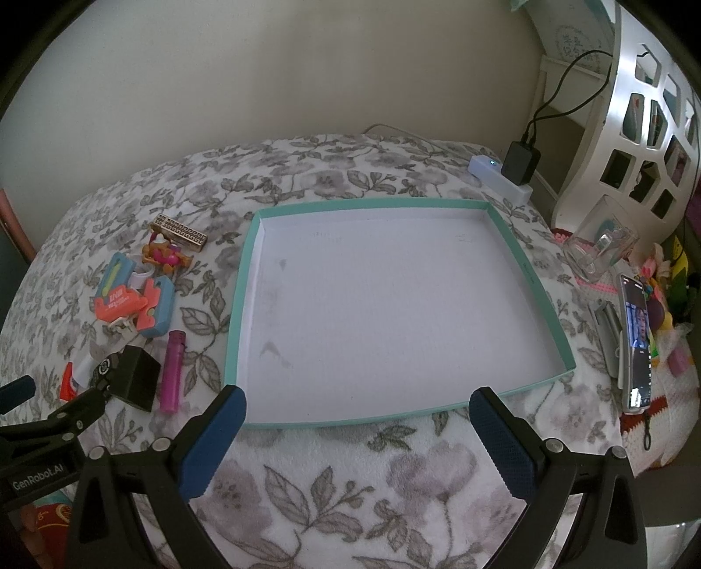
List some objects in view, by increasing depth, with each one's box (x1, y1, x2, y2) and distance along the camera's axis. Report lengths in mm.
1. black box: [106, 345, 161, 412], 166 mm
2. pink marker: [160, 330, 186, 413], 193 mm
3. red plastic toy: [136, 279, 161, 332], 215 mm
4. white tray: [224, 198, 574, 426], 241 mm
5. small toy figure: [142, 232, 192, 275], 247 mm
6. black power adapter: [501, 141, 541, 186], 307 mm
7. white power strip: [468, 155, 532, 207], 361 mm

